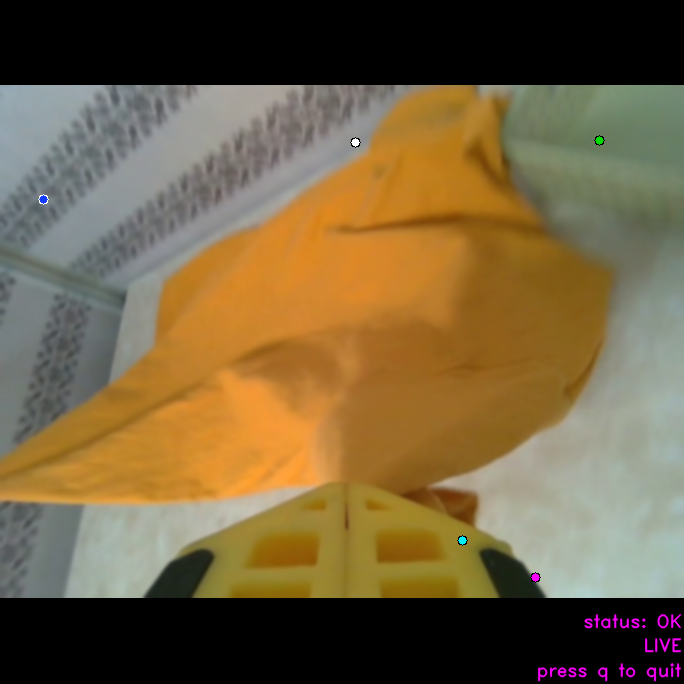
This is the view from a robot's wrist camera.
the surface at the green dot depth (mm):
348
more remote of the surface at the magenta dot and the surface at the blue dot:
surface at the blue dot
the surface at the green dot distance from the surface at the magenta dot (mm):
347
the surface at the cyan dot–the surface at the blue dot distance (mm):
781
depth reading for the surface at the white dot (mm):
533
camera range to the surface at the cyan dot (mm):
66
